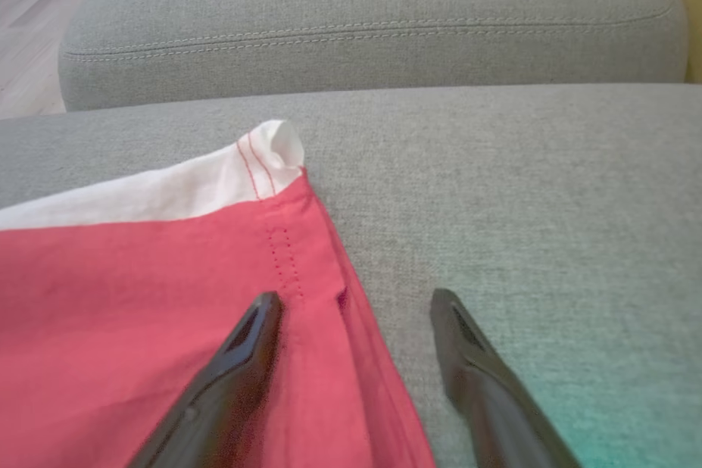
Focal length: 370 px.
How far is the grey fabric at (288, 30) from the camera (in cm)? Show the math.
Real size ≈ 49.6 cm
Edges: (63, 41), (684, 12)
Apparent size = √((684 − 63)² + (41 − 12)²) = 622 px
Depth = focal length × real size ÷ apparent size = 370 × 49.6 ÷ 622 = 29.5 cm
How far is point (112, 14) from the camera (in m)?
0.307
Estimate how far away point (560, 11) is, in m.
0.249
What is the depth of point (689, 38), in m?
0.263
